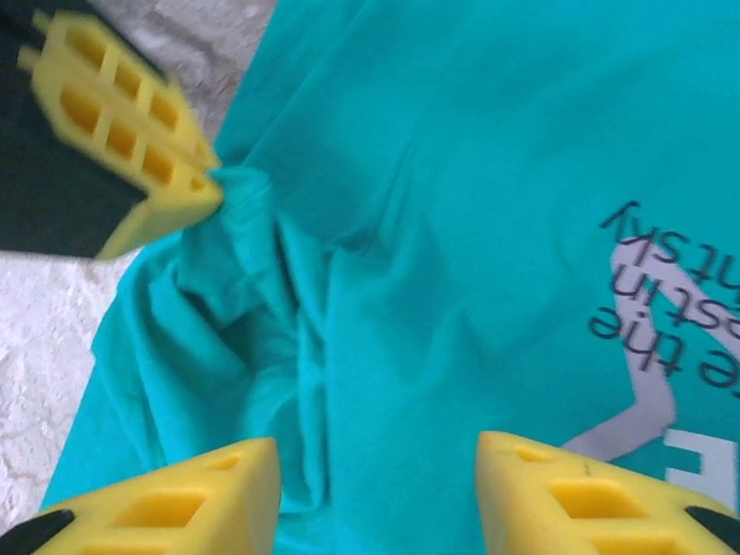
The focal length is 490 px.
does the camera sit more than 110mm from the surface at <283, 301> yes
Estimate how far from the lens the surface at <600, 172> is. 211mm
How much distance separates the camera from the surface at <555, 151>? 219mm
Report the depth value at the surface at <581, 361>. 185mm
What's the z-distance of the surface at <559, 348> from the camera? 189mm
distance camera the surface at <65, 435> 238mm
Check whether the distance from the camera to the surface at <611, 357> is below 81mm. no
